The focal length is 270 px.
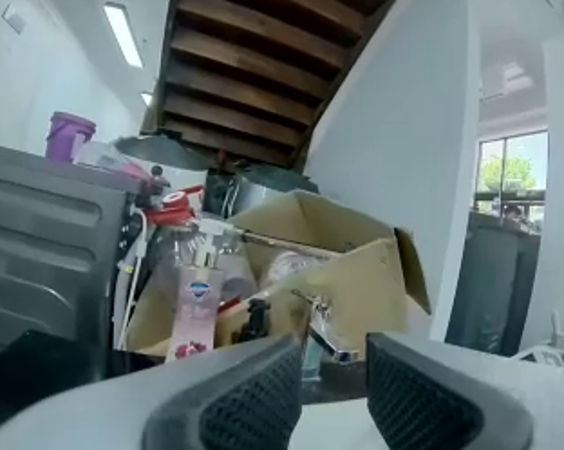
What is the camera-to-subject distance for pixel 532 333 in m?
1.058

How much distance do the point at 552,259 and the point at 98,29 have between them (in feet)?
14.242

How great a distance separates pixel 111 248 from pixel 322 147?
196.5 cm

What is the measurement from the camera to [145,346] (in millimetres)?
470

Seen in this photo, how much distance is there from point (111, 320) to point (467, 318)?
1273 millimetres

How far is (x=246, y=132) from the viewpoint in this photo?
7.189 ft

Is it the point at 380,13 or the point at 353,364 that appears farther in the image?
the point at 380,13

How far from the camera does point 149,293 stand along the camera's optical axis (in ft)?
2.112

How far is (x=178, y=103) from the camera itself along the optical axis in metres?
2.017

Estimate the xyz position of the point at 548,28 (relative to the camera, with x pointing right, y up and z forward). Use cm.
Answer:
(160.9, 122.2, 94.0)

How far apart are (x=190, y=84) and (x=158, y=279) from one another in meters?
1.661

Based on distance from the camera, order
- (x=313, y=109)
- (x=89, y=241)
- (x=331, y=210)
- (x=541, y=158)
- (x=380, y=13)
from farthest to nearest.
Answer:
(x=541, y=158) > (x=313, y=109) > (x=380, y=13) > (x=331, y=210) > (x=89, y=241)

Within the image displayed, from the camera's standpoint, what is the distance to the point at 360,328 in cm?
53.8

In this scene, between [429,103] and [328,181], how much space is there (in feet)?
3.285

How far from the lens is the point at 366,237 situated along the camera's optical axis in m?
0.631

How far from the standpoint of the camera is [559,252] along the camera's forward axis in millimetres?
986

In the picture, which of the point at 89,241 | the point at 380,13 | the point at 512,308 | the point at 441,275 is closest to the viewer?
the point at 89,241

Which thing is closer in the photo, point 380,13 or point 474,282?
point 474,282

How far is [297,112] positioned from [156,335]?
6.260ft

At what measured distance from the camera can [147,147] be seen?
1.191m

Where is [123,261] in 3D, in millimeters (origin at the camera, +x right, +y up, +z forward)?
(-331, -78, 546)

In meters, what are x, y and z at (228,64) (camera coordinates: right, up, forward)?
(-0.385, 1.068, 1.661)

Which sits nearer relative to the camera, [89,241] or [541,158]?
[89,241]
